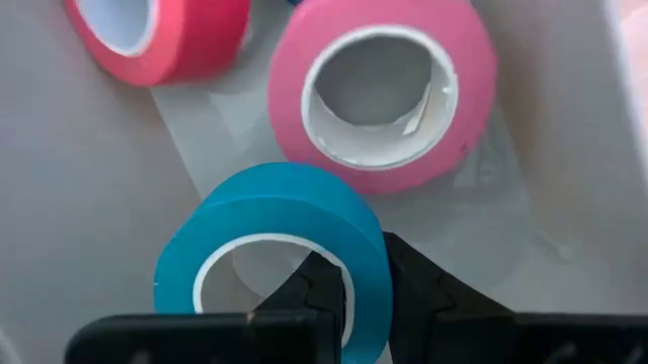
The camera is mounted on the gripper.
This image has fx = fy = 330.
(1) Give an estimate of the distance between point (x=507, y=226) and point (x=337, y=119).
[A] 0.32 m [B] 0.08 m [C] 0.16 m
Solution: [B] 0.08 m
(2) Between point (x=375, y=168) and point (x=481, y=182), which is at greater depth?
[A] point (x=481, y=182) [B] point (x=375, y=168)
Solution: [A] point (x=481, y=182)
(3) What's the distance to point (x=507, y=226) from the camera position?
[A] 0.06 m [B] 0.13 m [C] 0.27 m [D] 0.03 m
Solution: [B] 0.13 m
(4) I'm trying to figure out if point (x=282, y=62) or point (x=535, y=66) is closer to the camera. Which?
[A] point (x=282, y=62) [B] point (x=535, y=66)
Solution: [A] point (x=282, y=62)
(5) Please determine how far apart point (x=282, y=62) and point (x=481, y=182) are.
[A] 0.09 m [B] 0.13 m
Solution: [A] 0.09 m
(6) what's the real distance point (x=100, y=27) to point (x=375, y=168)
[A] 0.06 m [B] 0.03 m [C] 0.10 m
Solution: [C] 0.10 m
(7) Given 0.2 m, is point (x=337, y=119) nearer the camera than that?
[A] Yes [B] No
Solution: [A] Yes
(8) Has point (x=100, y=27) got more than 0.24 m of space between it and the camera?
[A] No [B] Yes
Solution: [A] No
